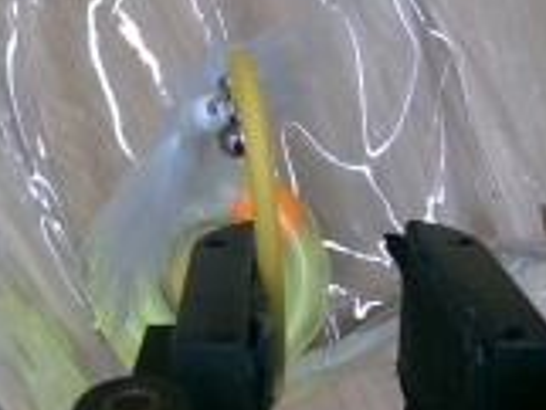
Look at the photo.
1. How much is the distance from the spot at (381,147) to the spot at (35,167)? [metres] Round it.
0.15 m
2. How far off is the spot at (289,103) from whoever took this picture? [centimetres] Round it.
32 cm
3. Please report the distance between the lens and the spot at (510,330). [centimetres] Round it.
8 cm
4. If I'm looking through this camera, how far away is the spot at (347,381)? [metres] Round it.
0.32 m
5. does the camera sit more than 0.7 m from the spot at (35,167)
no
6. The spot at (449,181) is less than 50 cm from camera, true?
yes
